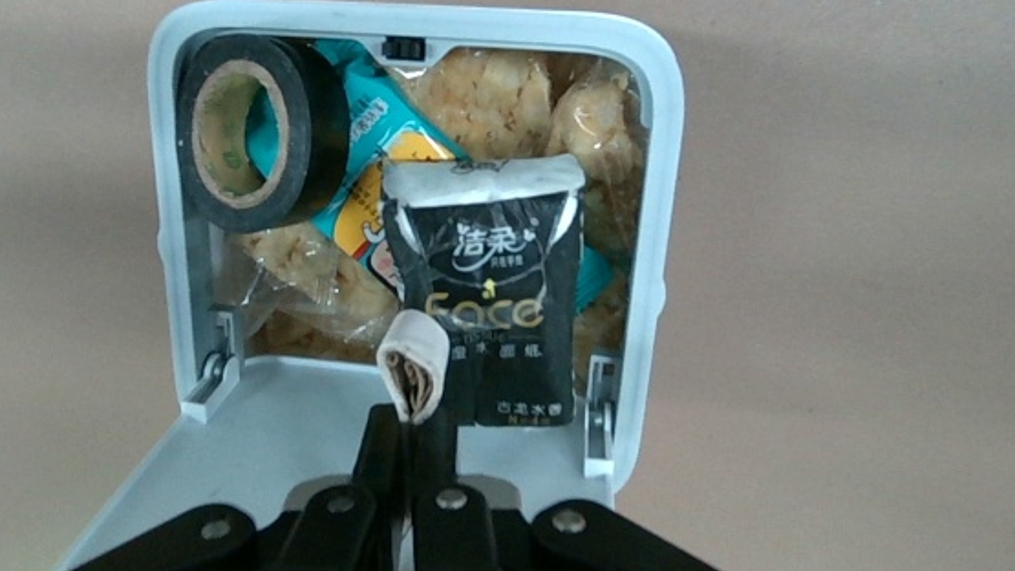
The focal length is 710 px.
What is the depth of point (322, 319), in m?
0.239
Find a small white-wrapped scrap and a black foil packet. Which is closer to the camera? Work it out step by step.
Small white-wrapped scrap: pixel (412, 352), depth ≈ 15.4 cm
Black foil packet: pixel (481, 233), depth ≈ 17.8 cm
Comparison: 15.4 < 17.8
Closer to the camera: small white-wrapped scrap
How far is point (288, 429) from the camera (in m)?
0.219
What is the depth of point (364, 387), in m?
0.237
